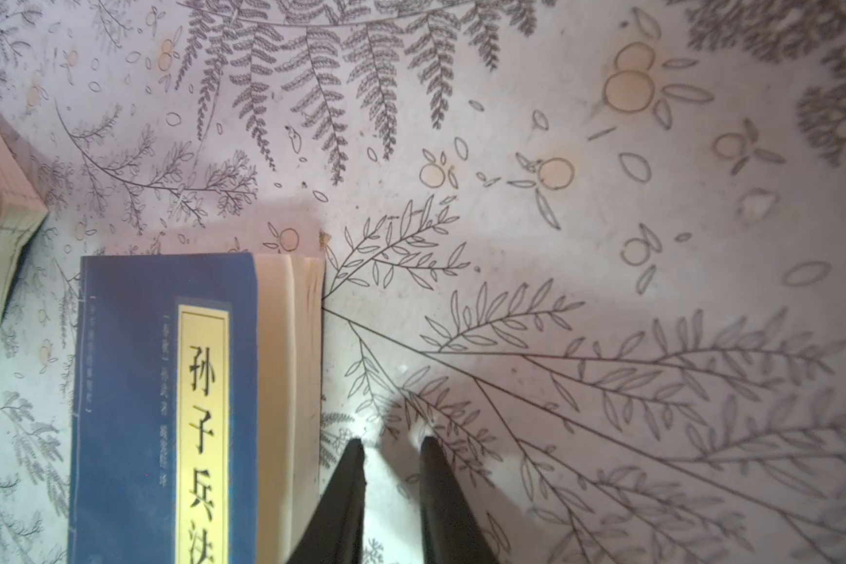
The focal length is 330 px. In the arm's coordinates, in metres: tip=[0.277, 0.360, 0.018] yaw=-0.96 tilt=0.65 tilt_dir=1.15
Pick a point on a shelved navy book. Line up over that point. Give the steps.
Shelved navy book: pixel (194, 479)
Going straight down, the gripper lands at: (402, 451)
Offset right in the image ~ -0.051 m
Offset up in the image ~ -0.003 m
Image right, in the arm's axes = (cos(yaw), sin(yaw)) = (cos(-0.96), sin(-0.96)) = (0.574, -0.819)
Image up, in the arm's axes = (-sin(yaw), cos(yaw)) = (0.819, 0.574)
Move = offset right * image right + offset up * image up = -0.051 * (0.574, -0.819) + (-0.003) * (0.819, 0.574) = (-0.032, 0.040) m
Goal = tip + move = (0.277, 0.360) + (-0.032, 0.040) = (0.245, 0.400) m
Distance to move = sqrt((-0.032)**2 + 0.040**2) = 0.051 m
Lined up before moving (within 0.02 m)? 0.051 >= 0.02, so no
